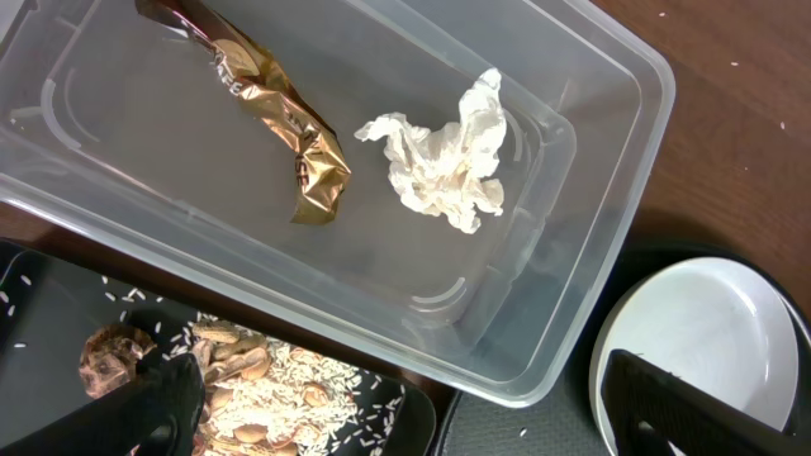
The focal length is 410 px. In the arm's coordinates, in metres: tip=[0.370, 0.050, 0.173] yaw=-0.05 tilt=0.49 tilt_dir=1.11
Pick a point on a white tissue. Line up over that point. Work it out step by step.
White tissue: at (442, 160)
Going straight down, the gripper lands at: (346, 277)
Error right in the picture ≈ 0.052 m
Error up in the picture ≈ 0.073 m
Picture right, in the arm's axes = (cos(yaw), sin(yaw)) = (cos(-0.05), sin(-0.05)) = (0.999, -0.050)
Picture up, in the arm's axes = (-sin(yaw), cos(yaw)) = (0.050, 0.999)
Move = error right × picture right + error up × picture up = 0.052 × (0.999, -0.050) + 0.073 × (0.050, 0.999) = (0.056, 0.070) m
New position = tip + move = (0.370, 0.050) + (0.056, 0.070) = (0.426, 0.120) m
Length of the move = √(0.056² + 0.070²) = 0.090 m
Lined up already (within 0.02 m)? 0.090 ≥ 0.02, so no
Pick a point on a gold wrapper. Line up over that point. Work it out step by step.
Gold wrapper: at (285, 127)
Going straight down, the gripper lands at: (346, 277)
Error right in the picture ≈ -0.038 m
Error up in the picture ≈ 0.090 m
Picture right, in the arm's axes = (cos(yaw), sin(yaw)) = (cos(-0.05), sin(-0.05)) = (0.999, -0.050)
Picture up, in the arm's axes = (-sin(yaw), cos(yaw)) = (0.050, 0.999)
Move = error right × picture right + error up × picture up = -0.038 × (0.999, -0.050) + 0.090 × (0.050, 0.999) = (-0.033, 0.092) m
New position = tip + move = (0.370, 0.050) + (-0.033, 0.092) = (0.337, 0.142) m
Length of the move = √((-0.033)² + 0.092²) = 0.098 m
Lined up already (within 0.02 m)? 0.098 ≥ 0.02, so no
